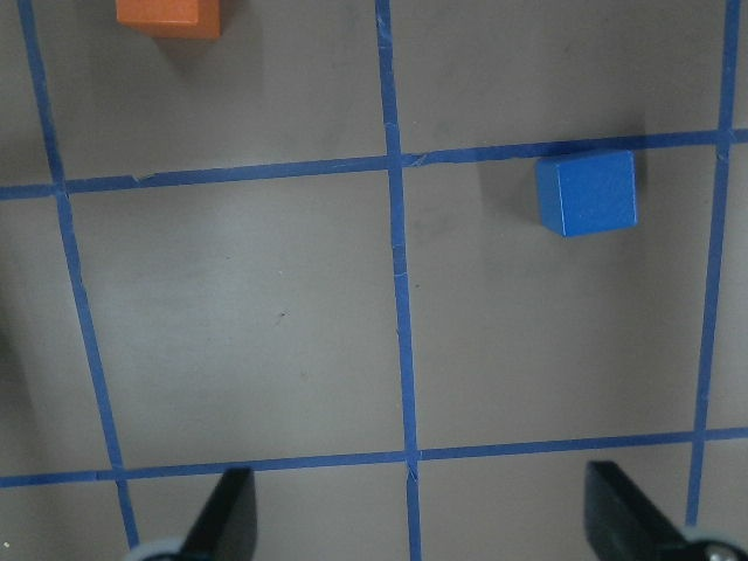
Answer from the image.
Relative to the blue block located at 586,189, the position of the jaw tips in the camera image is lower.
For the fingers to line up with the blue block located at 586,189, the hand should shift 12.0 cm to the right.
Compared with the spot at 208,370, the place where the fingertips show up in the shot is lower.
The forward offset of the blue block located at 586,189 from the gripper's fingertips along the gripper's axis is 19.6 cm.
